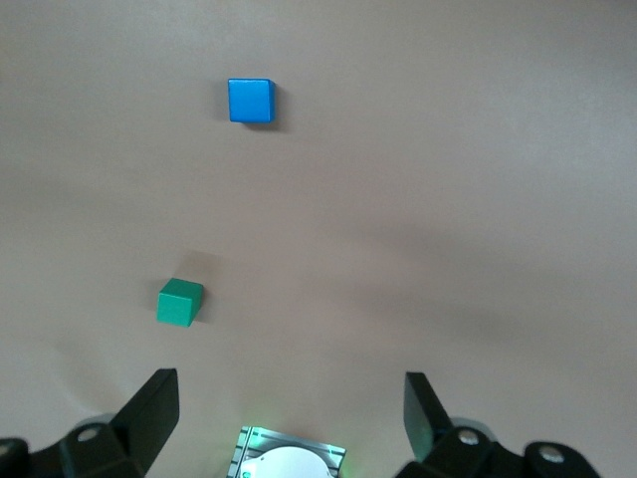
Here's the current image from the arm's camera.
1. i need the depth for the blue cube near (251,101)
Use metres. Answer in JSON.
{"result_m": 0.462}
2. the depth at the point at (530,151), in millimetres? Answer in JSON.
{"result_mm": 526}
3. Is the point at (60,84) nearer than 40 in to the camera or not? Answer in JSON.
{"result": true}
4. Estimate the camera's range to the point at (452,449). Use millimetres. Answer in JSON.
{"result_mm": 99}
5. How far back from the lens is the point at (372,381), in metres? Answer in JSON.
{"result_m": 0.655}
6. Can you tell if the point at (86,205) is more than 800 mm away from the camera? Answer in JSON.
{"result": false}
